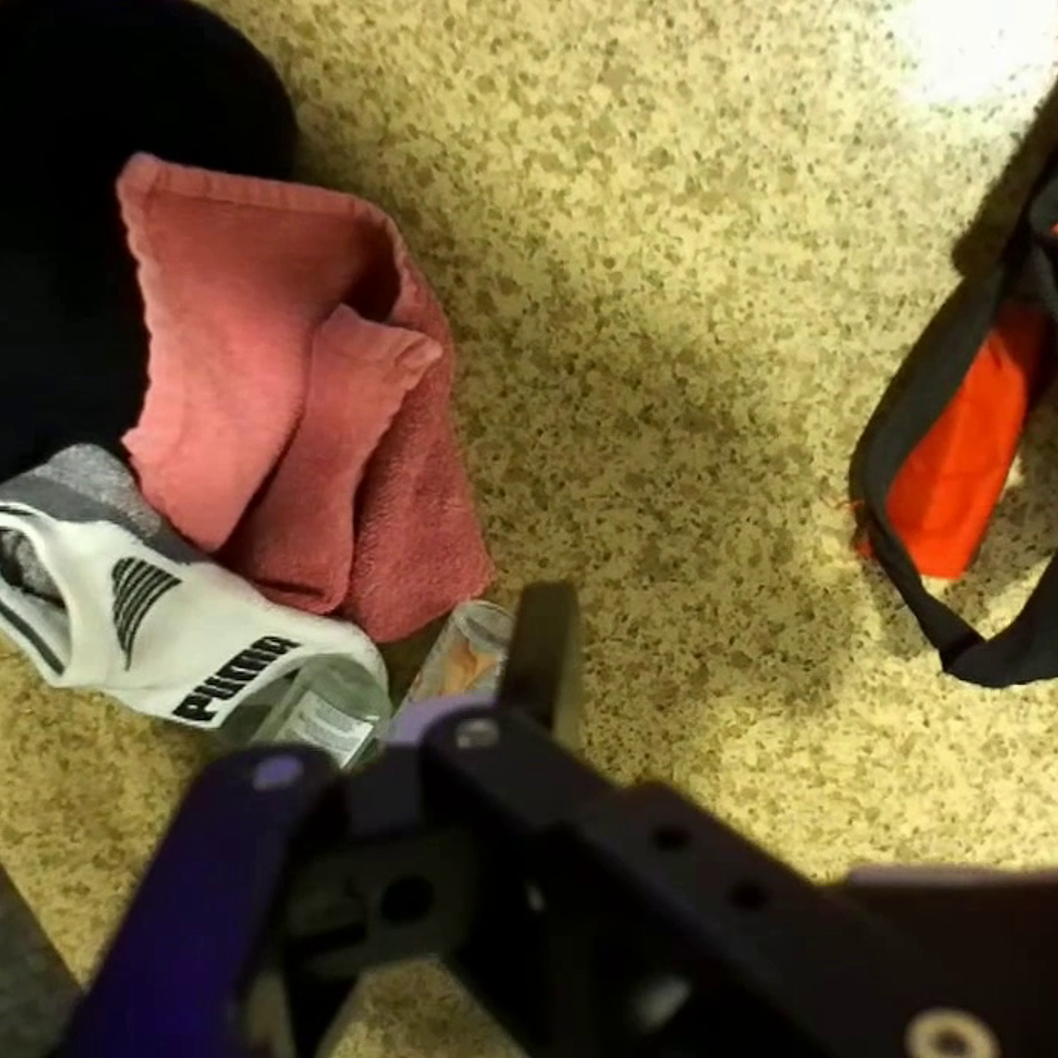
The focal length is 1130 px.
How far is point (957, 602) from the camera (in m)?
0.435
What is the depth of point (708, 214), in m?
0.404
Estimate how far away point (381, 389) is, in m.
0.392
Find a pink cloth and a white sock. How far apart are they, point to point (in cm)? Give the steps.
Pink cloth: pixel (292, 446), depth: about 39.8 cm
White sock: pixel (135, 622), depth: about 37.7 cm
Difference in the image plane: about 7.5 cm
Depth difference = 39.8 - 37.7 = 2.1 cm
Total distance = sqrt(difference in the image plane^2 + depth difference^2) = sqrt(7.5^2 + 2.1^2) = 7.8 cm
